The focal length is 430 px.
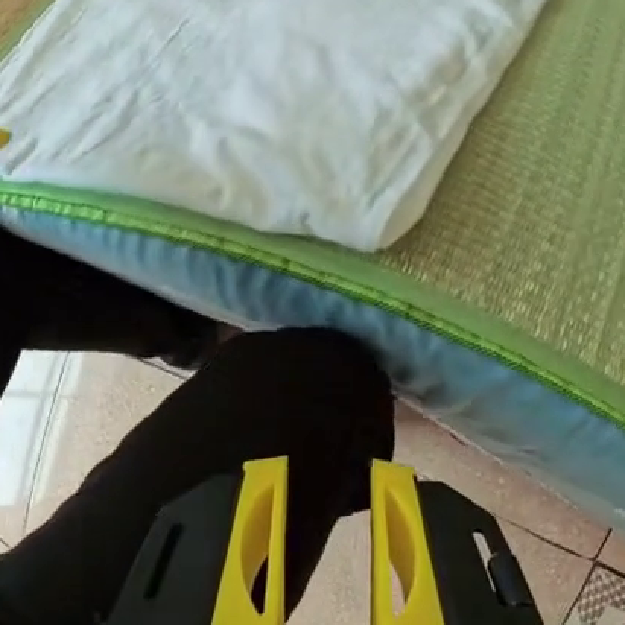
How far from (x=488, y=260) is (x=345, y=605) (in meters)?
0.734

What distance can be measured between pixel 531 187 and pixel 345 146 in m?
0.126

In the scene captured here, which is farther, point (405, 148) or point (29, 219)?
point (29, 219)

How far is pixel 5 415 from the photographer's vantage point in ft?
3.516

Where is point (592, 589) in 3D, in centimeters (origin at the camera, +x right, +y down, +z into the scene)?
(59.4, 51.6, 63.0)

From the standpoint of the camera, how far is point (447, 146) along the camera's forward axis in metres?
0.285

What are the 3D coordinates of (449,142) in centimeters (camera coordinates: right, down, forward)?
(8.8, -12.1, 28.5)

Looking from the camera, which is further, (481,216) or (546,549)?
(546,549)

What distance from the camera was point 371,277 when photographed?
0.889ft

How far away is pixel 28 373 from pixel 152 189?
3.415 feet

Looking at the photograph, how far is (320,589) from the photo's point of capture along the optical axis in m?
0.703

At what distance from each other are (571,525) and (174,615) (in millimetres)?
893

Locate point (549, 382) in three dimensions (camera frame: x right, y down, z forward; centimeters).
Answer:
(14.1, 3.3, 23.2)

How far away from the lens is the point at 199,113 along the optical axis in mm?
354

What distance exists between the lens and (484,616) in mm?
60

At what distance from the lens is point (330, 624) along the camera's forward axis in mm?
683

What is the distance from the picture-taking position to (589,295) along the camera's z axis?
0.789 ft

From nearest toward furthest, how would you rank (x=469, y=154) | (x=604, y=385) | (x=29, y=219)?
(x=604, y=385)
(x=469, y=154)
(x=29, y=219)

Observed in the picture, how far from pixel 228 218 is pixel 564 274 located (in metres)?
0.224

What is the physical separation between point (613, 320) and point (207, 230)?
27.7cm

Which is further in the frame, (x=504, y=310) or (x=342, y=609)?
(x=342, y=609)

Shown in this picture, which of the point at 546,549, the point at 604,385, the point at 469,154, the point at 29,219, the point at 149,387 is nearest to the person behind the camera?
the point at 604,385

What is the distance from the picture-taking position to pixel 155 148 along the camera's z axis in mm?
352
